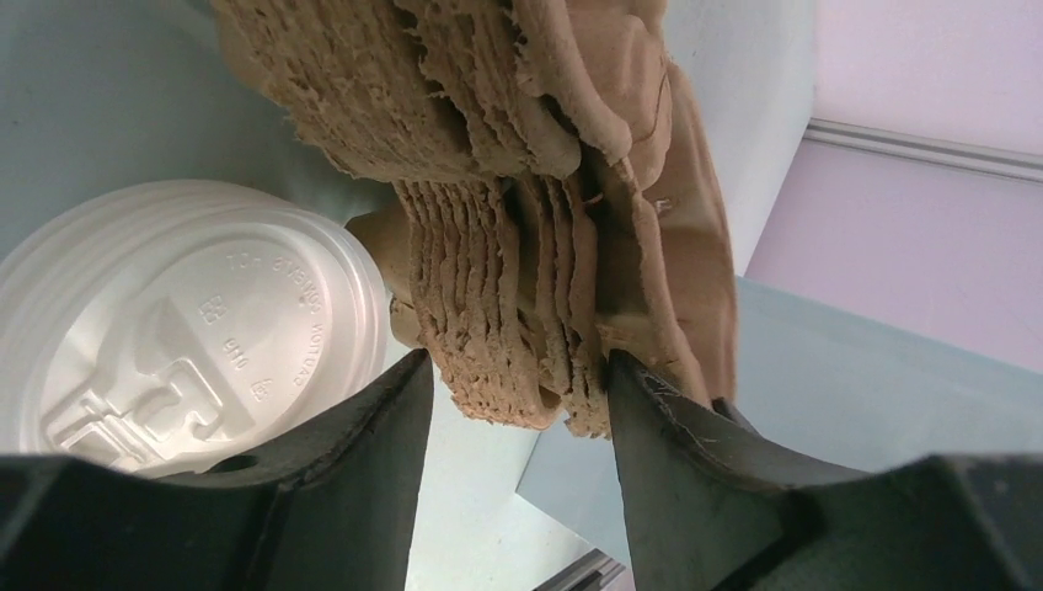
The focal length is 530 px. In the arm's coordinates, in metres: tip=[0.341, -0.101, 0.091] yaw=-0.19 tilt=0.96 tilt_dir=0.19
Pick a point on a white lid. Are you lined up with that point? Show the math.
White lid: pixel (201, 335)
Where the gripper would land if lowered straight down: (518, 360)
Gap right in the image ≈ -0.058 m
Gap up in the image ≈ 0.018 m
Image right, in the arm's axes = (cos(yaw), sin(yaw)) = (cos(-0.19), sin(-0.19)) = (0.982, -0.189)
Image up, in the arm's axes = (-sin(yaw), cos(yaw)) = (0.189, 0.982)
Move = gap right × image right + gap up × image up = -0.058 × (0.982, -0.189) + 0.018 × (0.189, 0.982) = (-0.054, 0.029) m
New position = tip + move = (0.341, -0.101) + (-0.054, 0.029) = (0.287, -0.072) m
Distance to move = √((-0.054)² + 0.029²) = 0.061 m
Lined up (within 0.02 m)? 0.061 ≥ 0.02, so no
